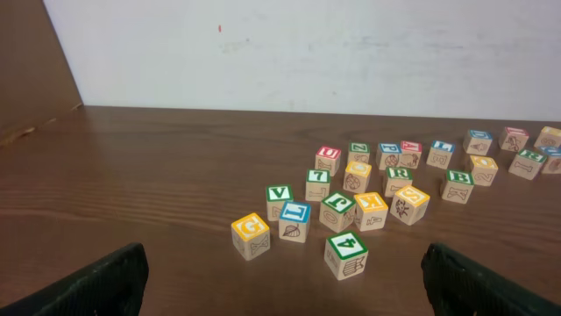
Q1. How much left-right adjustment before the fingers are lined up with the block at (345, 254)?
A1. right: 2.3 in

Q2. Relative to the gripper, how far over to the left or right is the blue-lettered cube at (294, 214)?
A2. right: 0.5 in

